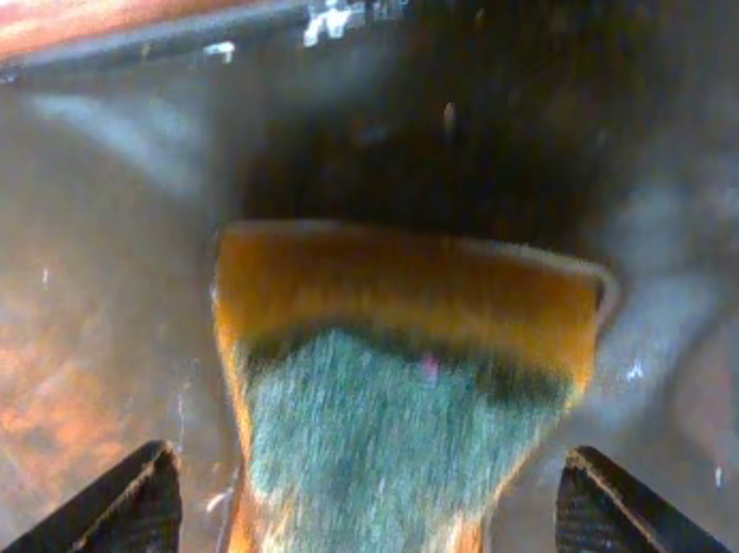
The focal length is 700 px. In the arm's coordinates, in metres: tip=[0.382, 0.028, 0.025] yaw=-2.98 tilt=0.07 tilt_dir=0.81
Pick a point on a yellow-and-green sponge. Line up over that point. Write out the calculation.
Yellow-and-green sponge: at (404, 402)
Spot straight below the gripper: (364, 482)
Offset right in the picture ≈ 0.005 m
Offset up in the picture ≈ 0.013 m
Picture right, in the arm's axes = (cos(yaw), sin(yaw)) = (cos(-2.98), sin(-2.98)) = (-0.987, -0.161)
Picture up, in the arm's axes = (-sin(yaw), cos(yaw)) = (0.161, -0.987)
Move = offset right · picture right + offset up · picture up = 0.005 · (-0.987, -0.161) + 0.013 · (0.161, -0.987) = (-0.003, -0.014) m
New position = tip + move = (0.382, 0.028) + (-0.003, -0.014) = (0.379, 0.014) m
Length of the move = √((-0.003)² + (-0.014)²) = 0.014 m
Already lined up (within 0.02 m)? 0.014 < 0.02, so yes
